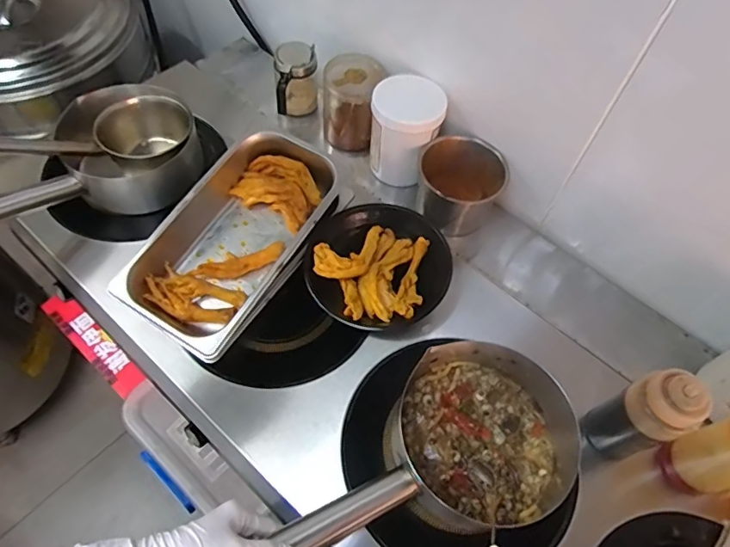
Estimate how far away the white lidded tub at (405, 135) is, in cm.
80.2
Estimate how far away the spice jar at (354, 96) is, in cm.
85.2
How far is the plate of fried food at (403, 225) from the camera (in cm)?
67.7
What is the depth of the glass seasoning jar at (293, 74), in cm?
87.3
